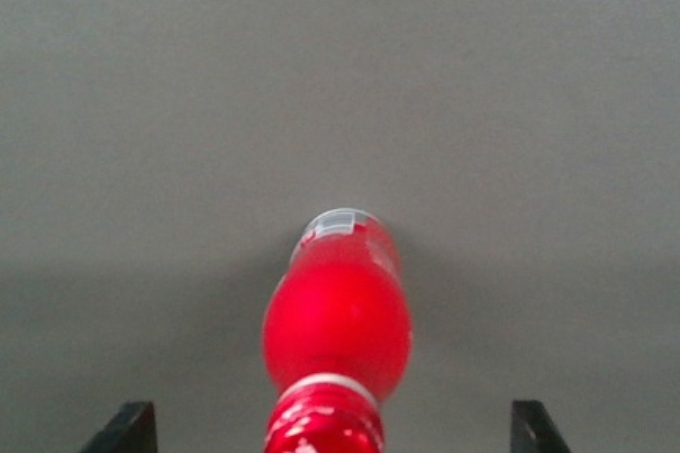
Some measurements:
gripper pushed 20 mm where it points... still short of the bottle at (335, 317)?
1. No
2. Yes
2. Yes
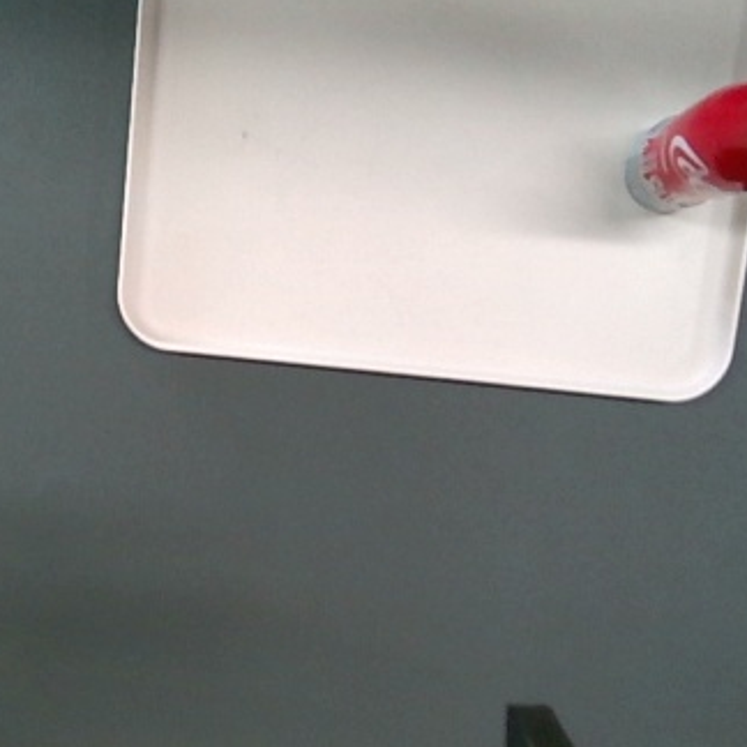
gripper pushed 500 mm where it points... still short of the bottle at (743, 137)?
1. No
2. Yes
1. No
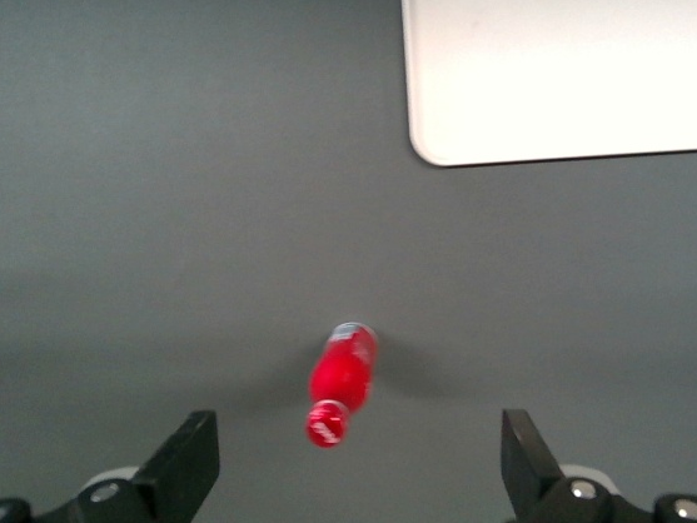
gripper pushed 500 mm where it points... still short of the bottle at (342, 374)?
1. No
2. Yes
1. No
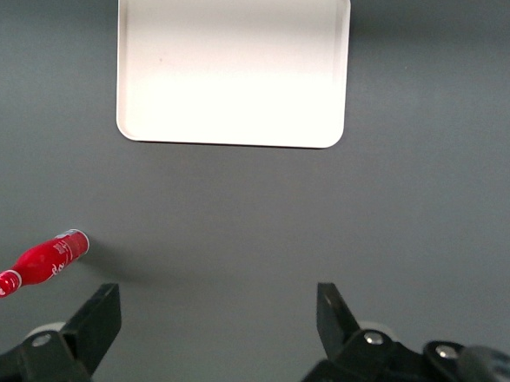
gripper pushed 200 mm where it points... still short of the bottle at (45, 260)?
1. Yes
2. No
1. Yes
